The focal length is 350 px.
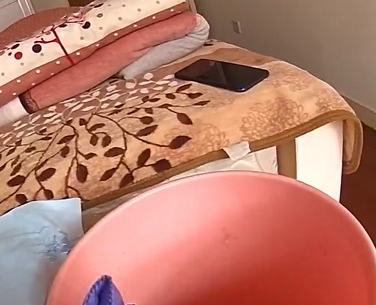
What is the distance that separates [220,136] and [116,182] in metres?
0.142

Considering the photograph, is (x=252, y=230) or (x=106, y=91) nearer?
(x=252, y=230)

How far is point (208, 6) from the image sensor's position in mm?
2353

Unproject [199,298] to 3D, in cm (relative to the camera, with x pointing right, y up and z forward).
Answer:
(1.6, -14.9, 34.5)

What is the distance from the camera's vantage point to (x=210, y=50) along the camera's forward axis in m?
0.686

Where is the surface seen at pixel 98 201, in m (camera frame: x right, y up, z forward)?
(-0.107, -0.059, 0.407)

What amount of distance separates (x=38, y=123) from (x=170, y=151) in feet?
0.853

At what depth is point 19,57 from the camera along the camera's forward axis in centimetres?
54.0

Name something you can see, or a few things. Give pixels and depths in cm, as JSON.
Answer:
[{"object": "pink bin", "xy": [303, 253], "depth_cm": 27.5}]

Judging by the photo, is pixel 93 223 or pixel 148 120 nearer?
pixel 93 223

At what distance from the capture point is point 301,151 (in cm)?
48.7

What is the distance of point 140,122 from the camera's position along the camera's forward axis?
1.546ft

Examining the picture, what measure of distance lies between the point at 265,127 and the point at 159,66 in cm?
28.6

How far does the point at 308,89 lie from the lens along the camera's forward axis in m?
0.480

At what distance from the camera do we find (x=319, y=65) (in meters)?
1.571

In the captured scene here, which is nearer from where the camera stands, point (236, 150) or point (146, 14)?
point (236, 150)

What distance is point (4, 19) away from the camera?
2145 mm

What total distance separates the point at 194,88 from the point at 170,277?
1.002ft
